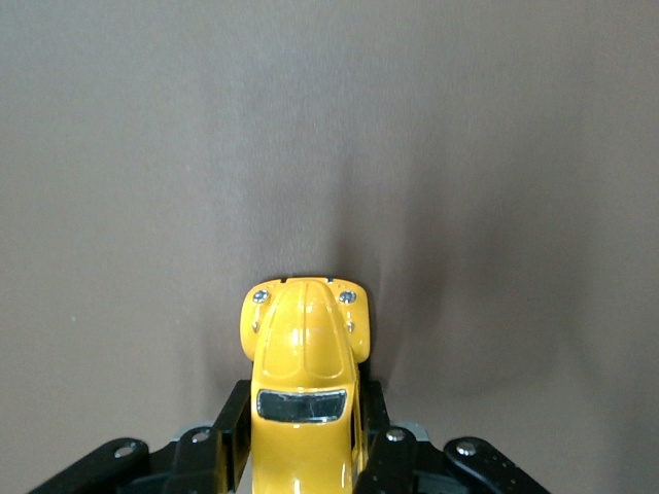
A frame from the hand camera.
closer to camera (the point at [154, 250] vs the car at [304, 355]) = the car at [304, 355]
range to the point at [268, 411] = 5 in
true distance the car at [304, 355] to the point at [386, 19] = 5 in
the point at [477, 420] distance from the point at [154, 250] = 6 in
